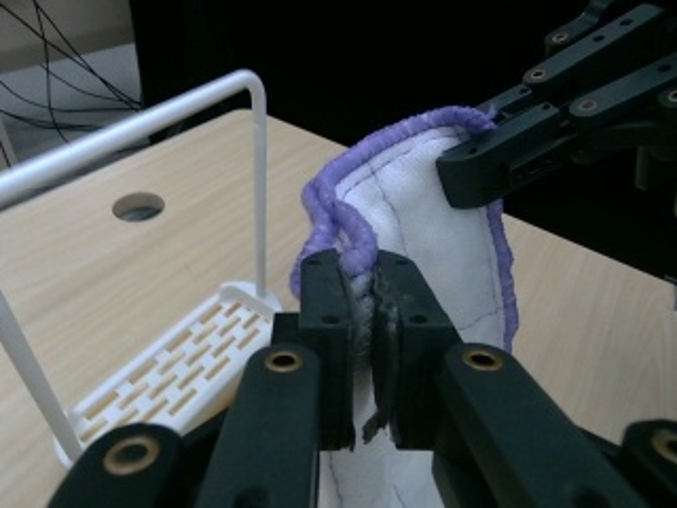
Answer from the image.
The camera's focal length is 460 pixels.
Operator: Would you say point (633, 360) or point (100, 98) is farther from the camera?
Robot: point (100, 98)
Operator: Depth ordering question: point (555, 208) in front of point (136, 147) relative to the camera?
Robot: yes
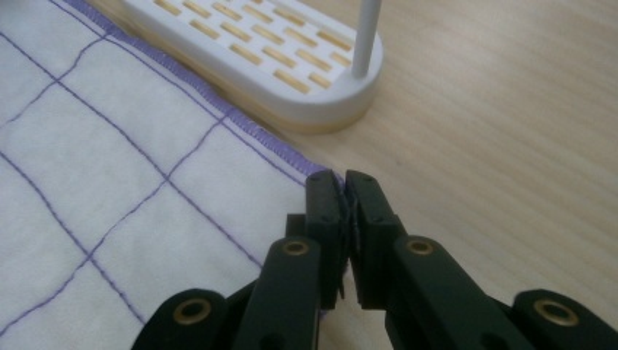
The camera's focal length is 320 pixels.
Operator: Would you say point (554, 331) or point (163, 80) is farther from the camera?
Robot: point (163, 80)
Operator: Depth ordering question: point (163, 102) in front of point (200, 200) relative to the camera?
Robot: no
